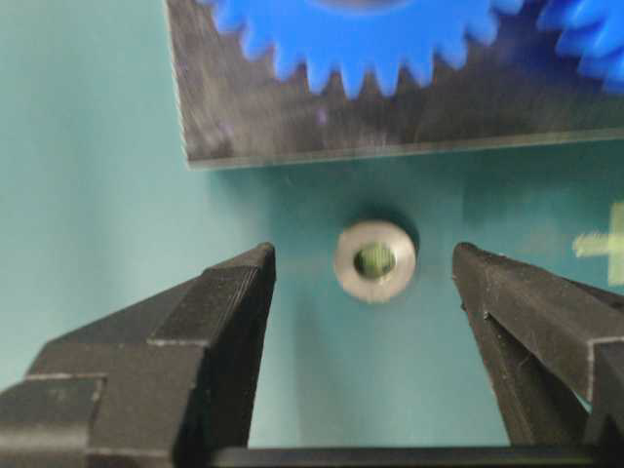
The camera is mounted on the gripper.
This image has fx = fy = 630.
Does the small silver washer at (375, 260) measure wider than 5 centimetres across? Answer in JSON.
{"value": false}
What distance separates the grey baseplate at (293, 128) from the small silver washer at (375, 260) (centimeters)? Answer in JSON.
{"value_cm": 5.1}
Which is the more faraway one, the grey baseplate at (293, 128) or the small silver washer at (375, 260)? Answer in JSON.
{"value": "small silver washer"}
